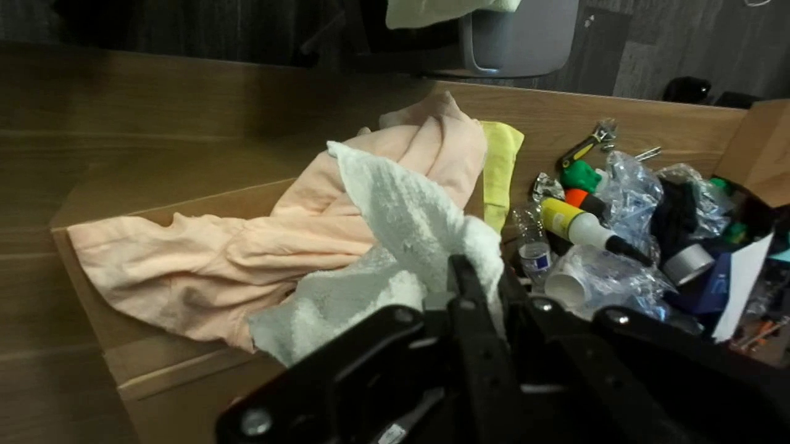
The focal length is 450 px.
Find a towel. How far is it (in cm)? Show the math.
Location: (503, 136)
Edges: (502, 122), (505, 219)
Span in the image = sqrt((505 - 502)^2 + (219 - 122)^2) = 97 px
Actual span: about 19.5 cm
Depth = focal length * actual span / span in the image = 450 * 19.5 / 97 = 90.5 cm
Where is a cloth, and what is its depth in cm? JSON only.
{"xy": [193, 273], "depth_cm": 44.0}
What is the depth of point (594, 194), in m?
0.960
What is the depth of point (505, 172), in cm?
86.3
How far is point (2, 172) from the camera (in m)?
0.589
